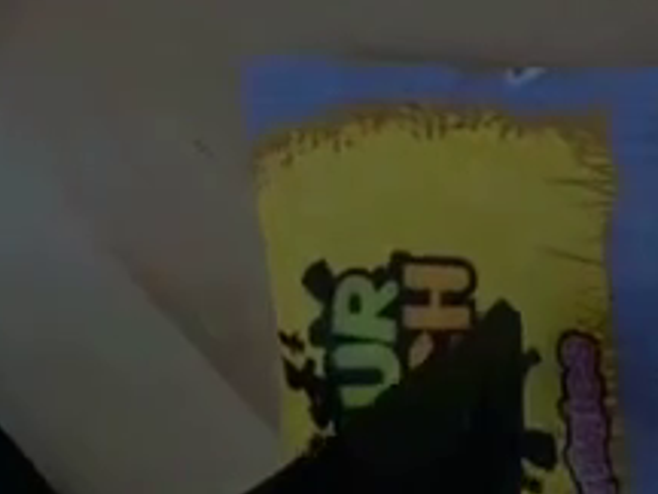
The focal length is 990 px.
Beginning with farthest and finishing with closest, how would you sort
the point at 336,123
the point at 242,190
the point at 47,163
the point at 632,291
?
the point at 47,163 > the point at 242,190 > the point at 336,123 > the point at 632,291

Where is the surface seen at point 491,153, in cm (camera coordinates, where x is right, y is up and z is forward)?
(1.7, 1.0, 10.5)

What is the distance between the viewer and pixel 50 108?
166mm

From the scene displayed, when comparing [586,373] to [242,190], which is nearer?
[586,373]

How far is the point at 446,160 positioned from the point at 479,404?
36 millimetres

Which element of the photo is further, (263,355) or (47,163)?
(47,163)

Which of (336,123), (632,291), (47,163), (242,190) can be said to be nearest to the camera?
(632,291)

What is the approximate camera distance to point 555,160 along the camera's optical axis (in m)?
0.10

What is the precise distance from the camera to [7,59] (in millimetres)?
171

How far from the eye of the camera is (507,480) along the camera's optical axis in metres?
0.09

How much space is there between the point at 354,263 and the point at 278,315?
1.5 centimetres

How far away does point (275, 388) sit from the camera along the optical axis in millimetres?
149

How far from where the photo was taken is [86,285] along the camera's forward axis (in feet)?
0.56

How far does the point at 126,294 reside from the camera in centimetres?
16.5

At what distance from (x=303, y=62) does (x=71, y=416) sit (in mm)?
89

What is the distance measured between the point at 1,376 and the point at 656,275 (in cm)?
13.6

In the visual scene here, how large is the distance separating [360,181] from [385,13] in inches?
0.78

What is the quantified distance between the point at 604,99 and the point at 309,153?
3.9 cm

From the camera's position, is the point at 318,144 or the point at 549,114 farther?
the point at 318,144

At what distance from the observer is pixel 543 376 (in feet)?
0.35

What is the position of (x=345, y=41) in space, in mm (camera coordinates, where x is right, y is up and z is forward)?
(2, 25, 122)

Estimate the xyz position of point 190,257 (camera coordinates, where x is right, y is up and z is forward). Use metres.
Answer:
(-0.019, -0.001, 0.153)

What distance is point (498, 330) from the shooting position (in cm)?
9.6
